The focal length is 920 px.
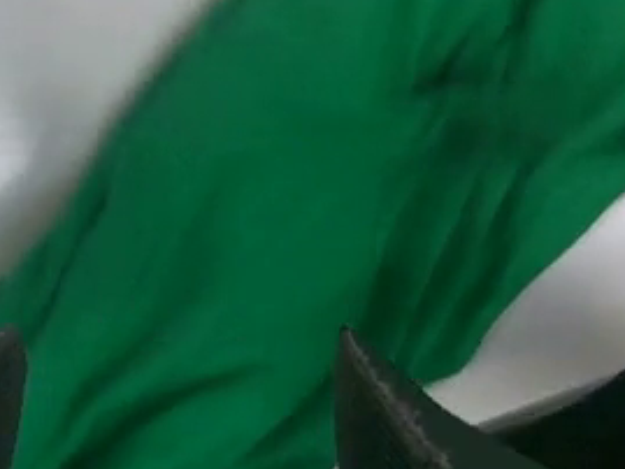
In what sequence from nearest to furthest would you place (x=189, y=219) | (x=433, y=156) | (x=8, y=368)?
(x=8, y=368) < (x=189, y=219) < (x=433, y=156)

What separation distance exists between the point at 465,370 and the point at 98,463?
20.1 cm

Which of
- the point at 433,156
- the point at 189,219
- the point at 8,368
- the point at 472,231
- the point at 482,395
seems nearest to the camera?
the point at 8,368

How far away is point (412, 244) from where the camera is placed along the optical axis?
0.330 m

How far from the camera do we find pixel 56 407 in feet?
0.844

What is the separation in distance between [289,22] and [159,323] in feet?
0.308

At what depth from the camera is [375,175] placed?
295 mm

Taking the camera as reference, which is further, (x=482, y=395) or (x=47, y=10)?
(x=482, y=395)

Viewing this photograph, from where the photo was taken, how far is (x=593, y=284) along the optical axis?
18.14 inches

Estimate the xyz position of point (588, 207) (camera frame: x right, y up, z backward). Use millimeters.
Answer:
(111, 11, -386)

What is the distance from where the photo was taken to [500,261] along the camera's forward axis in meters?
0.371

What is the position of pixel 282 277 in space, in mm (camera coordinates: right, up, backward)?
(-10, -13, -286)

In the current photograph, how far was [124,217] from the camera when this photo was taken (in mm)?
248

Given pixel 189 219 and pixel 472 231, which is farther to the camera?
pixel 472 231

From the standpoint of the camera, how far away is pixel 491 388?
1.467 feet

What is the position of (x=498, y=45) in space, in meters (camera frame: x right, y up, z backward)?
(0.058, 0.060, -0.297)

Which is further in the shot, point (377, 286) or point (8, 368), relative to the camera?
point (377, 286)

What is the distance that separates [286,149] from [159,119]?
0.129 ft

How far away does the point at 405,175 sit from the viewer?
0.312m

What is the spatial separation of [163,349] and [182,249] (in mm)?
33

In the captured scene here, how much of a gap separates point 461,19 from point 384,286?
95 mm

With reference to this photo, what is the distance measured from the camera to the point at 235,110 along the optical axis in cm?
25.2

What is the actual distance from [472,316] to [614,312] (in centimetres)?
14.2
